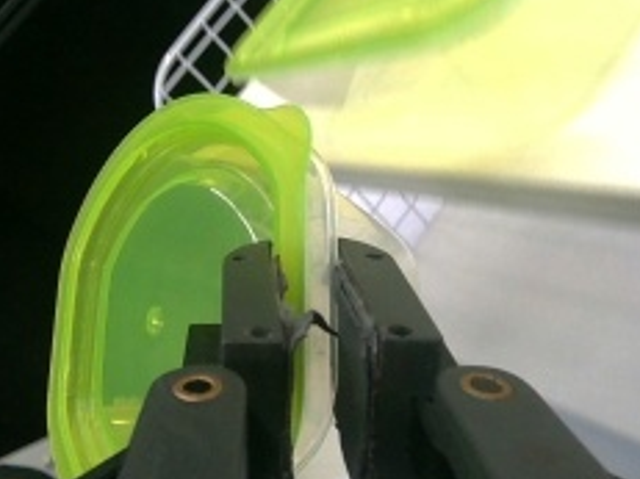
Depth reading at the point at (472, 197)?
Answer: Approximately 7.5 inches.
Say the depth of the point at (223, 411).
Answer: That's 2.6 inches.
From where the camera stands, is the point at (56, 283) or the point at (206, 405) closer?
Answer: Closer: the point at (206, 405)
Say which is more distant from the camera: the point at (602, 62) or the point at (489, 447).
Answer: The farther one is the point at (602, 62).
